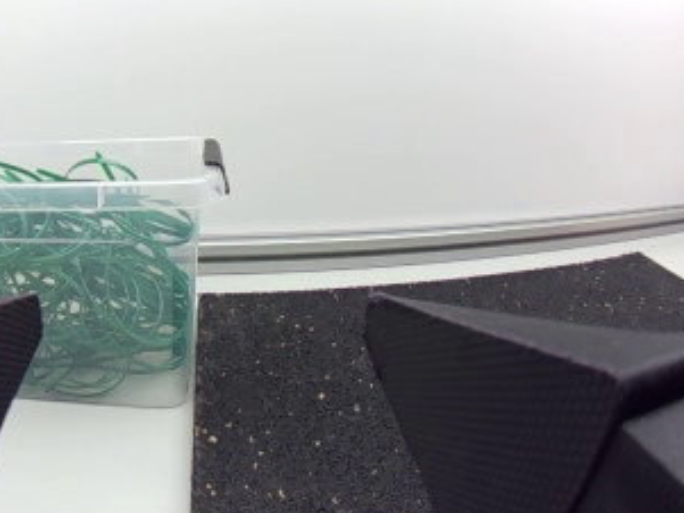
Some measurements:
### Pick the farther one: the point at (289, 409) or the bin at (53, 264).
point at (289, 409)

